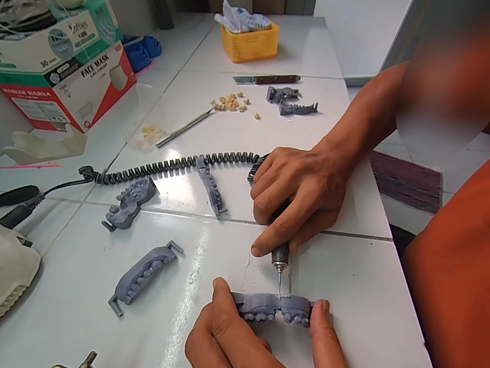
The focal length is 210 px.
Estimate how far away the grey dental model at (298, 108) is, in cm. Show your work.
Edge pixels: (278, 107), (317, 110)
Physical span across the line of sight ≈ 7.6 cm
Span in pixels = √((317 − 278)² + (110 − 107)²) = 39 px
Depth = focal length × physical span / span in pixels = 210 × 7.6 / 39 = 40.9 cm
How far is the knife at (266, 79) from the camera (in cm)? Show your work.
Edge pixels: (234, 81), (300, 78)
Physical span across the line of sight ≈ 15.1 cm
Span in pixels = √((300 − 234)² + (81 − 78)²) = 66 px
Depth = focal length × physical span / span in pixels = 210 × 15.1 / 66 = 48.0 cm
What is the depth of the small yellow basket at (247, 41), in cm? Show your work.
Edge pixels: (222, 44), (278, 40)
Physical span across the line of sight ≈ 14.8 cm
Span in pixels = √((278 − 222)² + (44 − 40)²) = 56 px
Depth = focal length × physical span / span in pixels = 210 × 14.8 / 56 = 55.5 cm
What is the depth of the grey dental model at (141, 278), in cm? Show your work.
Edge pixels: (174, 242), (111, 307)
Physical span across the line of sight ≈ 9.5 cm
Span in pixels = √((174 − 111)² + (307 − 242)²) = 91 px
Depth = focal length × physical span / span in pixels = 210 × 9.5 / 91 = 21.9 cm
